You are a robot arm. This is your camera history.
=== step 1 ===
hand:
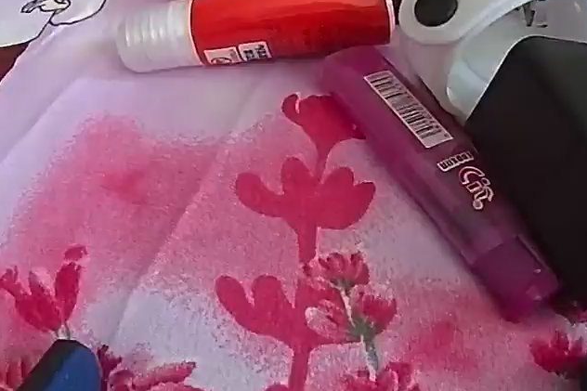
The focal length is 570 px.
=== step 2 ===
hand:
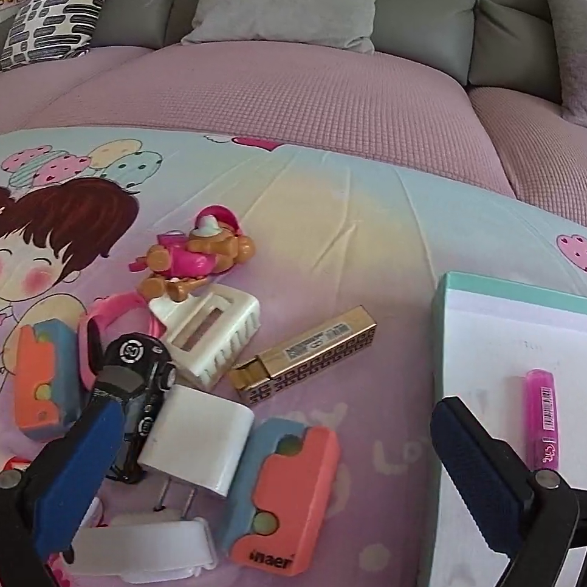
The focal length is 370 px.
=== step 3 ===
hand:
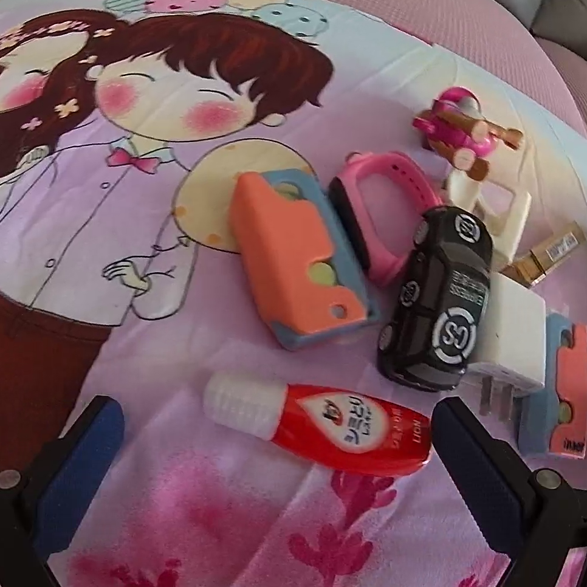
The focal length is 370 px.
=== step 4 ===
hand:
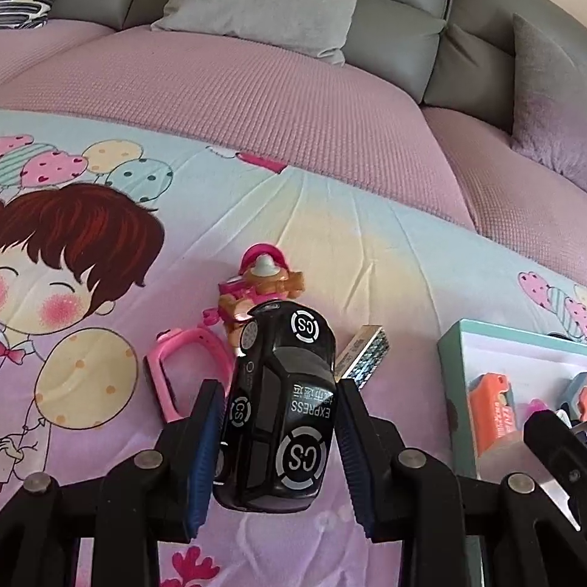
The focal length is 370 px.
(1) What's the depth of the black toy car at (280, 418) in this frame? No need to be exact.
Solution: About 102 millimeters.
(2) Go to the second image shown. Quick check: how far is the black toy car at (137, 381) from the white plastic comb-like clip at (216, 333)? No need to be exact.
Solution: They're about 45 millimeters apart.
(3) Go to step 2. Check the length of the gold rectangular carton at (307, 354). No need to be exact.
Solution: It measures roughly 81 millimeters.
